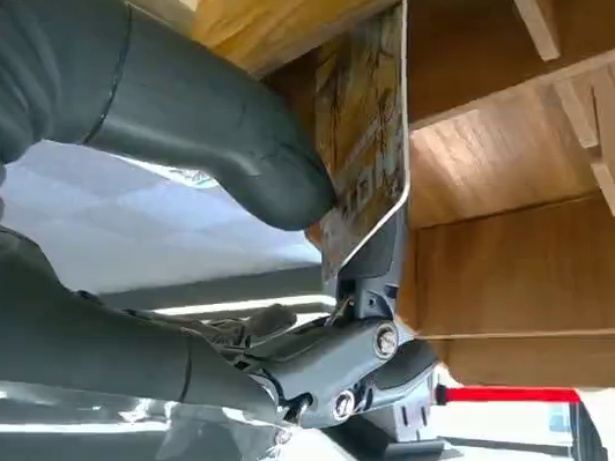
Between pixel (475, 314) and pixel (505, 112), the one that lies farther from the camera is pixel (475, 314).
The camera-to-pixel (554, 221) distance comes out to 203 mm.
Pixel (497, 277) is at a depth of 211 mm.
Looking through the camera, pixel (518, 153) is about 188 mm away.
